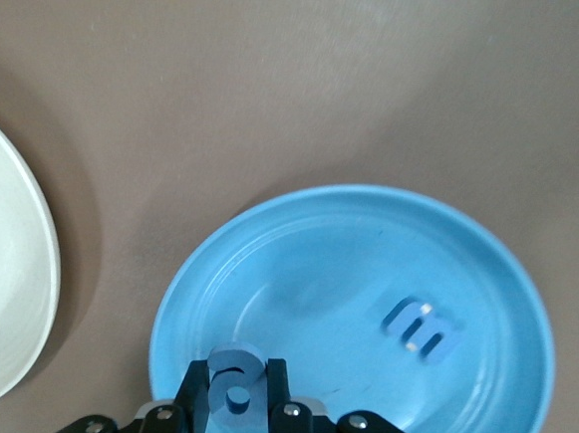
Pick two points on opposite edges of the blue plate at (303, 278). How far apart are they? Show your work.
Physical span ≈ 18.2 cm
Opposite edges: (180, 269), (553, 362)
Span in pixels = √((553 - 180)² + (362 - 269)²) = 384 px
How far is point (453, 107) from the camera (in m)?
0.19
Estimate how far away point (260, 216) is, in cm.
18.2
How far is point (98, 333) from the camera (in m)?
0.23
